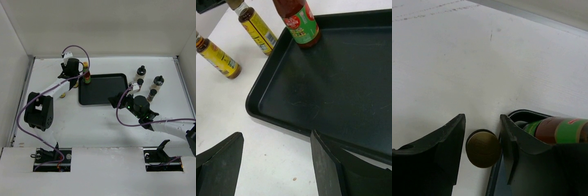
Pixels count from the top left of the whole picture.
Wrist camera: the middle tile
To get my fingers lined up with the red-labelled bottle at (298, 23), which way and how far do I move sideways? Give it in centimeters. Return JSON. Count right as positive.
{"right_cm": 3.5}
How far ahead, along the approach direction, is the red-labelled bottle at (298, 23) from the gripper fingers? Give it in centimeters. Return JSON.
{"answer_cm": 25.5}
